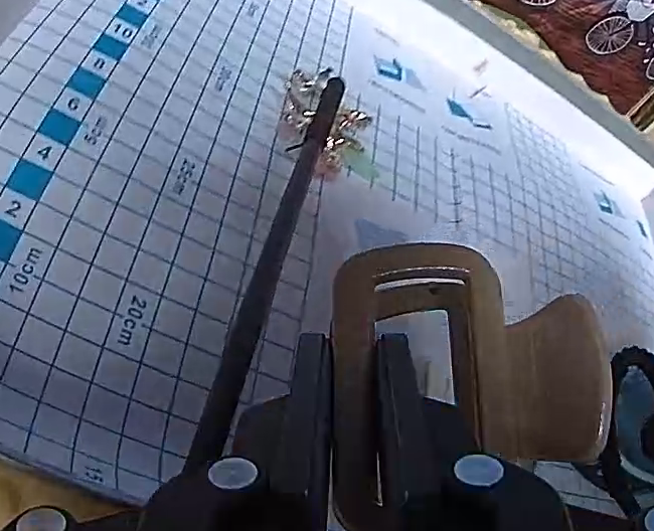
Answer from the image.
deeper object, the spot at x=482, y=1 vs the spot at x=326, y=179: the spot at x=482, y=1
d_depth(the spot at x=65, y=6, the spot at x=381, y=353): 2.5 inches
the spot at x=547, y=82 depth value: 12.1 inches
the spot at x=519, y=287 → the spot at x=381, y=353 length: 5.5 inches
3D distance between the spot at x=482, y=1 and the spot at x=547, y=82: 26.0 inches
